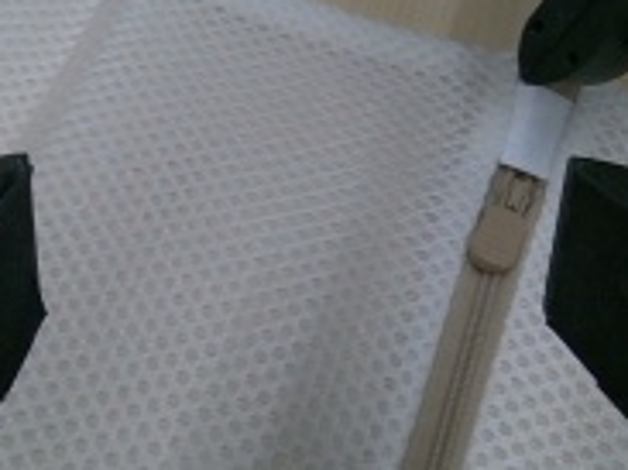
**What is the range offset of point (540, 111) behind point (598, 77)? Answer in m.**
0.031

**closest to cam between point (114, 423) and point (217, 145)?**
point (114, 423)

**Point (217, 101) or point (482, 444), farther from camera?**
point (217, 101)

**Point (289, 162) is how far from the camera? Answer in m.**
0.181

